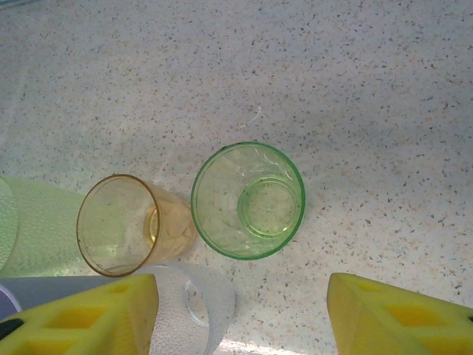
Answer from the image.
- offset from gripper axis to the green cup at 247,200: 0.007 m right, 0.057 m down
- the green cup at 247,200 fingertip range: 0.165 m
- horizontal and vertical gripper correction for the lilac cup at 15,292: 0.131 m left, 0.060 m down
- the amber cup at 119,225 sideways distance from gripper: 0.106 m left
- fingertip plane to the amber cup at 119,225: 0.140 m
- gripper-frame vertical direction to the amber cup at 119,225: down
